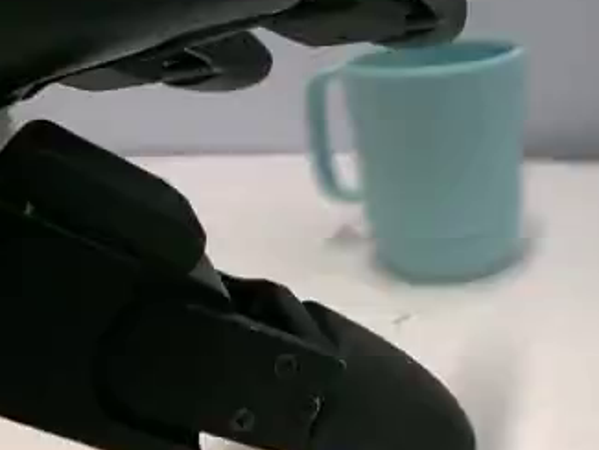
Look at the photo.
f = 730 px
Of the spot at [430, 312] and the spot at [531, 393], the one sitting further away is the spot at [430, 312].
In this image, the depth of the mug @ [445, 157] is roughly 12 inches.
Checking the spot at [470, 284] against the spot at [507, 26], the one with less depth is the spot at [470, 284].
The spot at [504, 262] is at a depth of 13 inches.
